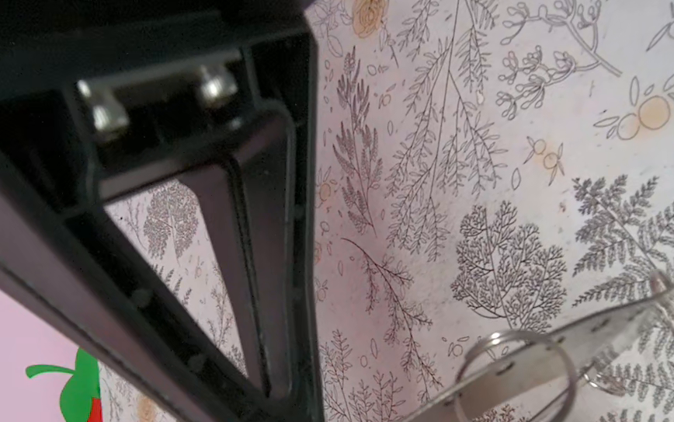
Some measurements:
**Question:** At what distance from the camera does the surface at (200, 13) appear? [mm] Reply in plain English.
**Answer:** Along the camera's viewing axis, the surface at (200, 13) is 88 millimetres out.

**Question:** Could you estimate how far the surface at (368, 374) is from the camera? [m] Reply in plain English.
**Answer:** The camera sees the surface at (368, 374) at a depth of 0.309 metres.

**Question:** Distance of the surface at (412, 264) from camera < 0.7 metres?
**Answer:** Yes.

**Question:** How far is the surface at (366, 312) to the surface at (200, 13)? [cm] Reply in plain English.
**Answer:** A string stretched from the surface at (366, 312) to the surface at (200, 13) would measure 24.9 centimetres.

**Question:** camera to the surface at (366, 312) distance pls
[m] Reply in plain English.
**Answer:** The surface at (366, 312) has a depth from the camera of 0.318 metres.

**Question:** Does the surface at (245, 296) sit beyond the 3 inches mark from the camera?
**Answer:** Yes.

